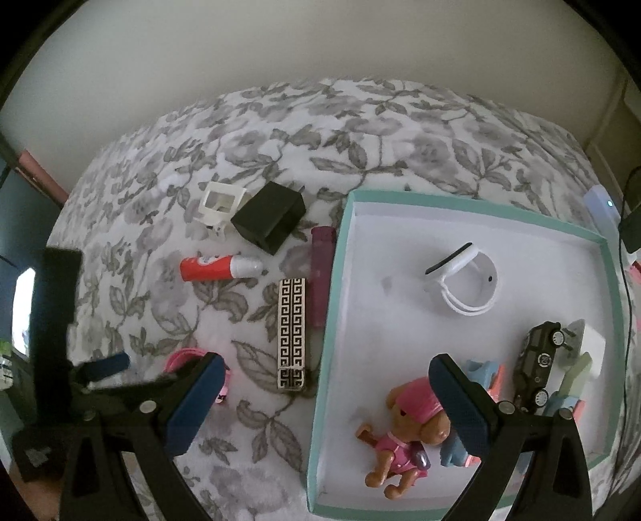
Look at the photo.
1. What's the distance to the black box at pixel [269, 217] from the camera position?
1) 0.186 m
2) 0.346 m
3) 0.100 m
1
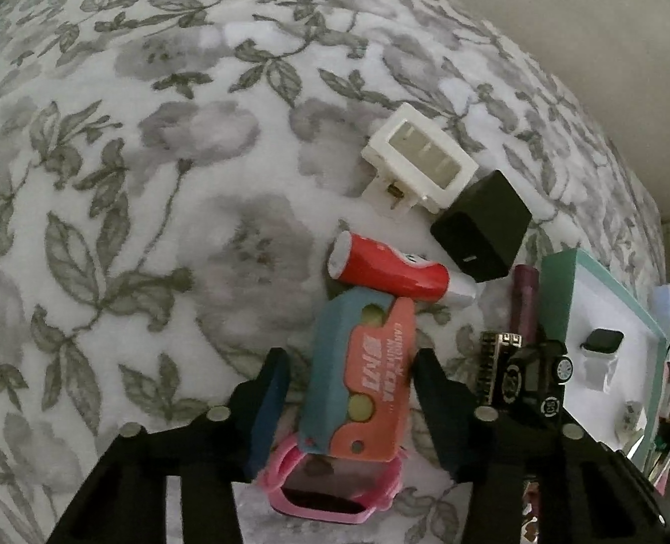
2. What's the distance to the orange toy at pixel [365, 374] from the camera position?
1) 0.110 m
2) 0.011 m
3) 0.023 m
4) 0.050 m
1
